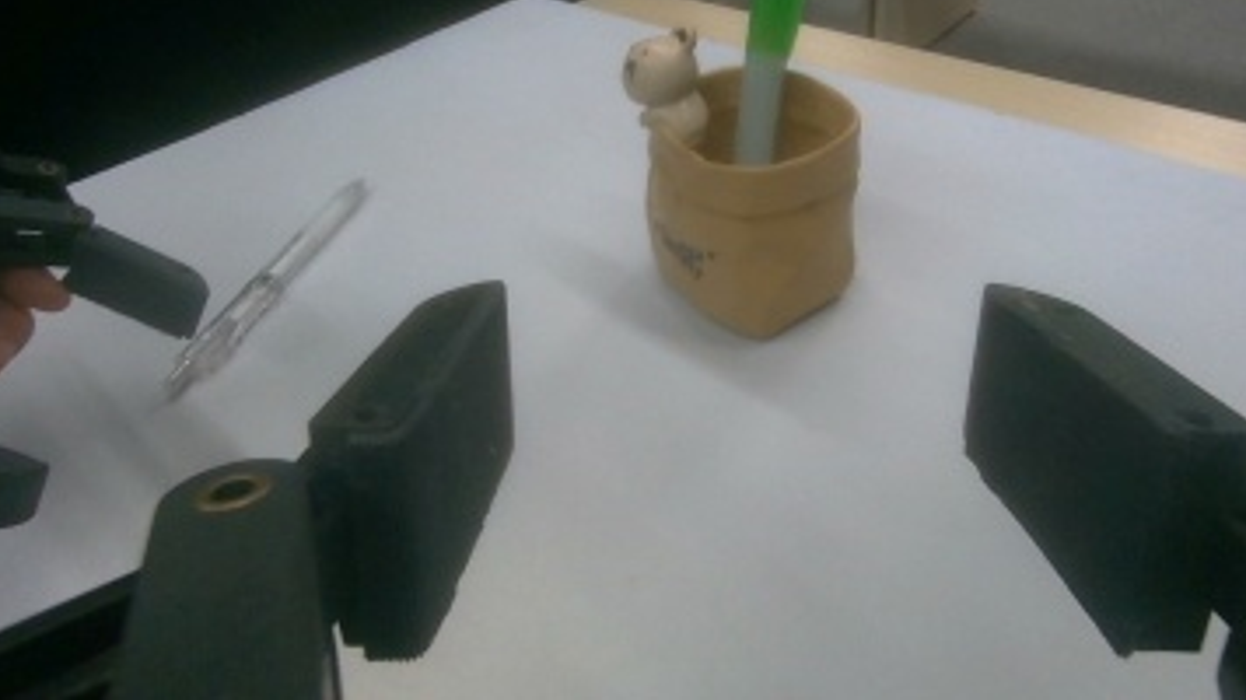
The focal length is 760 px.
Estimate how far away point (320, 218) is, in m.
0.38
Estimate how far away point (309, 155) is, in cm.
43.7
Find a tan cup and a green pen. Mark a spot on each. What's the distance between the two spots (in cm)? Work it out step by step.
Tan cup: at (747, 222), depth ≈ 25.5 cm
Green pen: at (778, 1), depth ≈ 25.9 cm
Offset across the image ≈ 7.6 cm
Depth offset = 25.9 - 25.5 = 0.4 cm
Distance = √(offset across the image² + depth offset²) = √(7.6² + 0.4²) = 7.6 cm
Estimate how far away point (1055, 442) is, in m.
0.08
